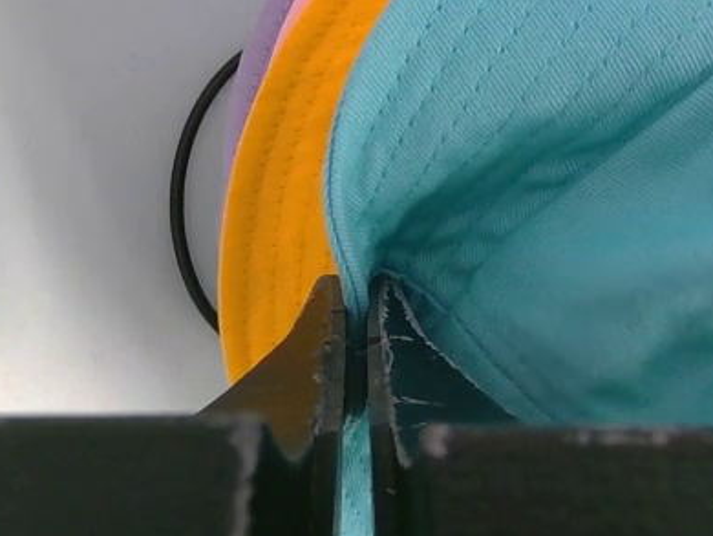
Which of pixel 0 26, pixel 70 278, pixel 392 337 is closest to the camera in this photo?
pixel 392 337

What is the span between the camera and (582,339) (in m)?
0.144

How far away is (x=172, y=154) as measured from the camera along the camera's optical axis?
25.8cm

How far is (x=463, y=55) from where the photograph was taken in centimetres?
13.7

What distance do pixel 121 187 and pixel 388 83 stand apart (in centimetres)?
14.4

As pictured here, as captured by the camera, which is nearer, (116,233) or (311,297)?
(311,297)

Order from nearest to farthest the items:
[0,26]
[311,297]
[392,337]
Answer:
[392,337] < [311,297] < [0,26]

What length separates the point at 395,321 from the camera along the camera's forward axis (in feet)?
0.383

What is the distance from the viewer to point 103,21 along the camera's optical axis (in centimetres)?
23.3

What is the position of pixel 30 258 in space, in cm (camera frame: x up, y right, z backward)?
(0.4, -10.4, -22.9)

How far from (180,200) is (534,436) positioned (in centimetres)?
24.0

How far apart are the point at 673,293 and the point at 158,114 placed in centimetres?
18.3

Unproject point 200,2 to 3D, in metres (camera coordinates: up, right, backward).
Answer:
(0.098, -0.057, -0.255)

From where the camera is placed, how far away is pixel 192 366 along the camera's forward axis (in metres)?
0.277

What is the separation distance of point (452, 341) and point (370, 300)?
27 millimetres

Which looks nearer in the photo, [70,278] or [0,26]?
[0,26]

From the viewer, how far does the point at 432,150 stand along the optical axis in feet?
0.458

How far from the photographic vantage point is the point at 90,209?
0.788ft

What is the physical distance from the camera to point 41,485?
0.034 m

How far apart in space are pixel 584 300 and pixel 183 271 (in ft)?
0.540

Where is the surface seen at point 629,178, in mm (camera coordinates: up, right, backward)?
(19, 57, -147)

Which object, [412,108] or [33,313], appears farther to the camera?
[33,313]

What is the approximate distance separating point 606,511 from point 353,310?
92mm
